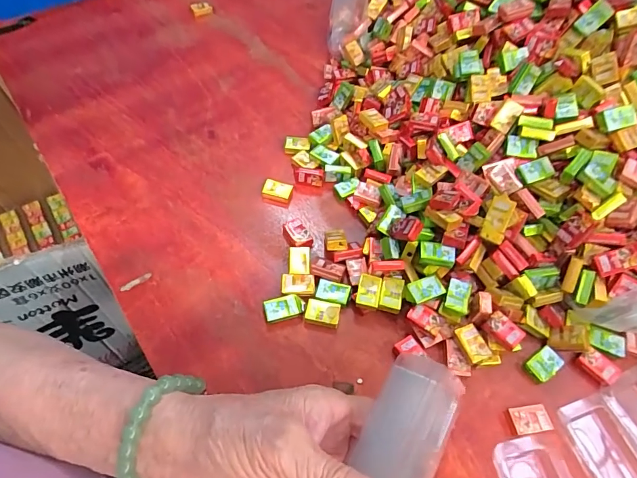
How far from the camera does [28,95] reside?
42.3 cm

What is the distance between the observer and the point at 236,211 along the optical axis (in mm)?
357

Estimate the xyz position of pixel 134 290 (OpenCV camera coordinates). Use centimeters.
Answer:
(-14.5, 4.0, 31.3)

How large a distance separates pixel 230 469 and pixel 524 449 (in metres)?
0.190

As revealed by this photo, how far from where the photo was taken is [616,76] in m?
0.319

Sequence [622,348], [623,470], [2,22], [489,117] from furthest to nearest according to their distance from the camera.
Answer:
1. [2,22]
2. [489,117]
3. [622,348]
4. [623,470]

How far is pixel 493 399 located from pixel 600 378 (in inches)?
3.11

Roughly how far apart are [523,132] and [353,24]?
0.817 feet

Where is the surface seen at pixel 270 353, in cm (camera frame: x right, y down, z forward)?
(-3.5, 8.2, 28.6)

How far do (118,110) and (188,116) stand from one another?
75 millimetres

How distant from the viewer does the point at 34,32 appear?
0.487 metres

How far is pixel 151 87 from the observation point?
0.443 meters

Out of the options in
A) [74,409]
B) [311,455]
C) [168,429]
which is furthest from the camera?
[74,409]

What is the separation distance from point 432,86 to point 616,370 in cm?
26.8

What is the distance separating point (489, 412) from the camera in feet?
0.895

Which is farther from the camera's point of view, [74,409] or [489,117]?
[489,117]

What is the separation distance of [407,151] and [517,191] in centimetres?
10.2

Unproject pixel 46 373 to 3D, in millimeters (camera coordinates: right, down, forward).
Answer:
(-163, 80, 238)

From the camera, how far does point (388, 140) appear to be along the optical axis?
0.368 metres

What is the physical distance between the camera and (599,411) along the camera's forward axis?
0.889ft

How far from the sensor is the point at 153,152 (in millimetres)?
391

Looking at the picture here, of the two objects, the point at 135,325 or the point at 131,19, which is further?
the point at 131,19

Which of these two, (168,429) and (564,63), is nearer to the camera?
(168,429)
